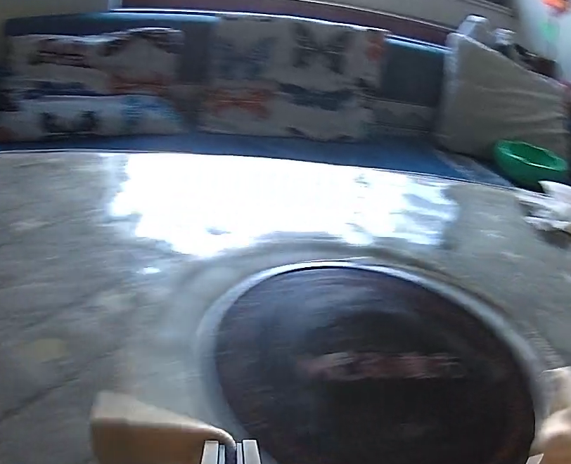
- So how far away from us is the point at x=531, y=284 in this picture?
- It's about 45.6 cm away.
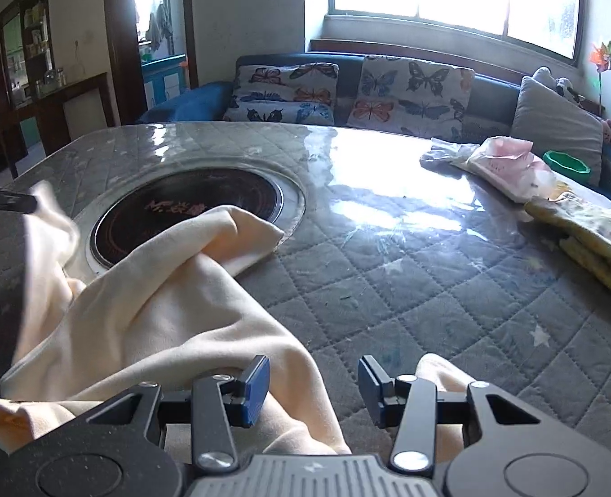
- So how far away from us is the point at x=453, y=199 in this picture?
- It's about 38.8 cm away.
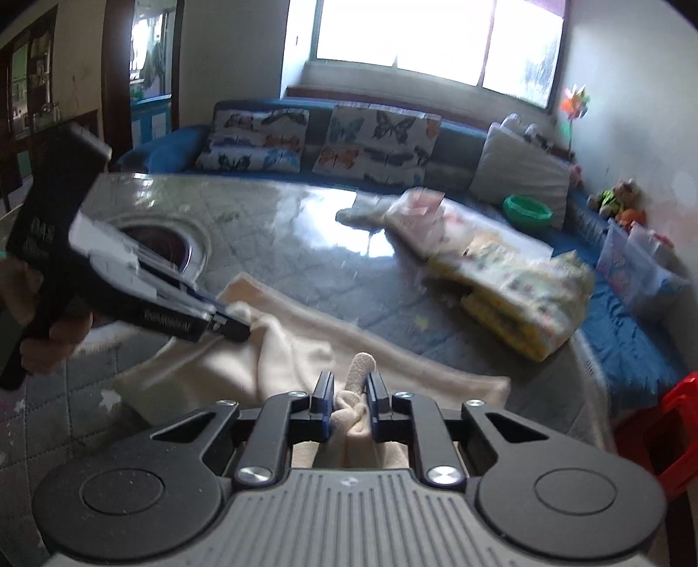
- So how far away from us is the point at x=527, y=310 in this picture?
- It's about 30.2 cm away.
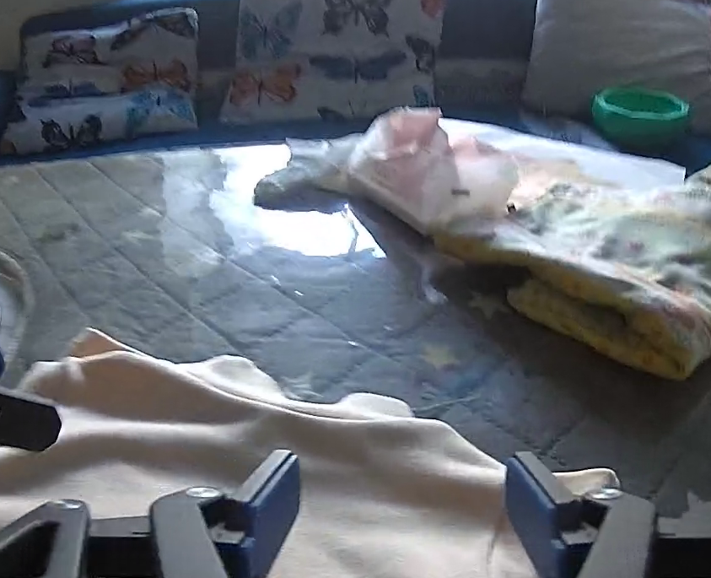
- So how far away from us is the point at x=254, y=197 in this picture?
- It's about 51.2 cm away.
